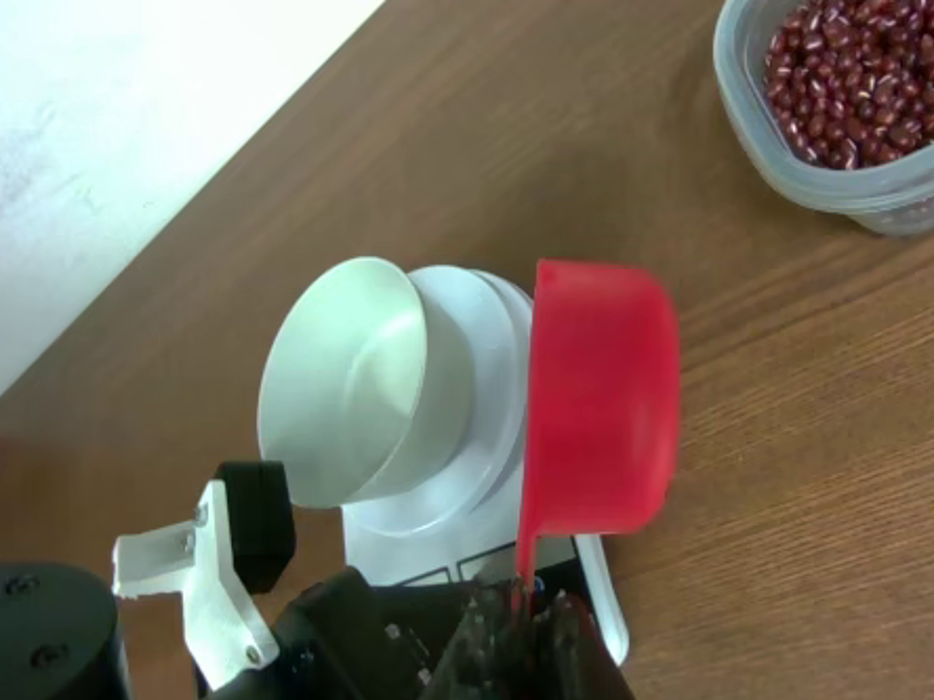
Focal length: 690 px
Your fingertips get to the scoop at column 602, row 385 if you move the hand 9 mm to the right, 29 mm up and 18 mm forward.
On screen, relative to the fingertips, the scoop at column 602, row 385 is higher.
